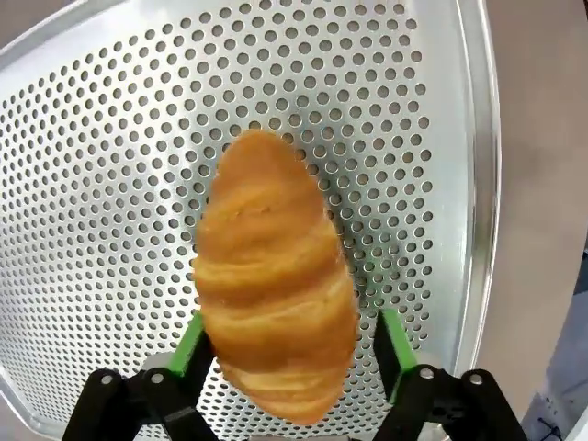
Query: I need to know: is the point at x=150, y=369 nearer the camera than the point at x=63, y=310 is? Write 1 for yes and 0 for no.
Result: 1
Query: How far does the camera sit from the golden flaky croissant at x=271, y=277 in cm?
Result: 10.8cm
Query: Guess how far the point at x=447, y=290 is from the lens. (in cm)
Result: 15.5cm
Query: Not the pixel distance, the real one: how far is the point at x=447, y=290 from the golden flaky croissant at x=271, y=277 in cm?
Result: 9.9cm
